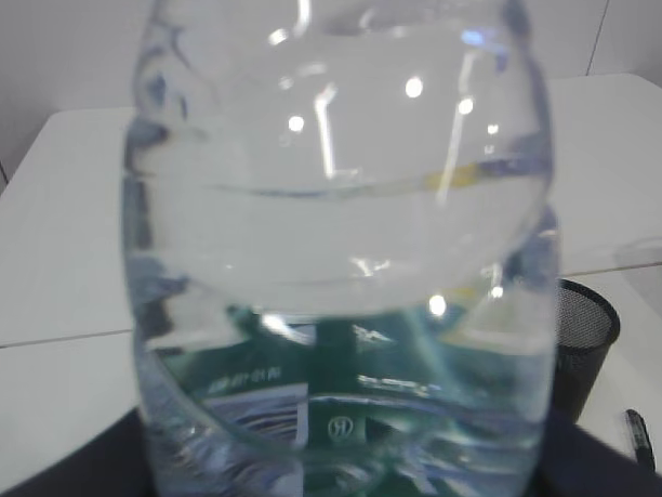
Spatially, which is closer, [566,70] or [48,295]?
[48,295]

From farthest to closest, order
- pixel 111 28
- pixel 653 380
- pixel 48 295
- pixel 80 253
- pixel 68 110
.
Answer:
pixel 68 110
pixel 111 28
pixel 80 253
pixel 48 295
pixel 653 380

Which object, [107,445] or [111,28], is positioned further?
[111,28]

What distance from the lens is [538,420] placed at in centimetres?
8.5

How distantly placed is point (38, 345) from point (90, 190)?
1.000 ft

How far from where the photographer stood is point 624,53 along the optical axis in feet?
3.654

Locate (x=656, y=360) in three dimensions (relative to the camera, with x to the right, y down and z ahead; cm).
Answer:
(31.3, 10.7, 51.9)

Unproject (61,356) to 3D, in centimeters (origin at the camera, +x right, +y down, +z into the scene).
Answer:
(-26.6, 10.6, 53.2)

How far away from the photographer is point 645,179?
0.789 metres

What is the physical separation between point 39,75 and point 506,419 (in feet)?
3.462

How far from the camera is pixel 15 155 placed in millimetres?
992

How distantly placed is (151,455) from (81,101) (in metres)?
1.043

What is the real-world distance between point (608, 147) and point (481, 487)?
2.980ft

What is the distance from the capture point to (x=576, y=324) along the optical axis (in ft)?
1.487

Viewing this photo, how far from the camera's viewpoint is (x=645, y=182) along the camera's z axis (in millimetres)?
783

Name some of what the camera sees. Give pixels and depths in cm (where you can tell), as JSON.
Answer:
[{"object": "water bottle", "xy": [341, 263]}, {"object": "pen holder", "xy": [586, 336], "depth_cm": 43.9}]

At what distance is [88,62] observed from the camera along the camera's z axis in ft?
3.068

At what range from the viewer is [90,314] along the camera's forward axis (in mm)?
578
